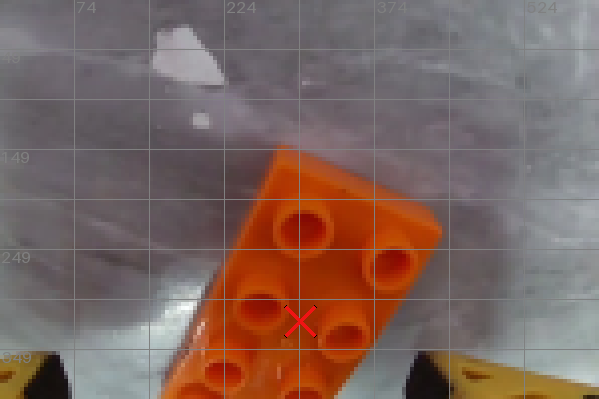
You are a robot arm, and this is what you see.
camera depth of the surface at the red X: 8.4 centimetres
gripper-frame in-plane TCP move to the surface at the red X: 0.9 centimetres right; 1.6 centimetres up
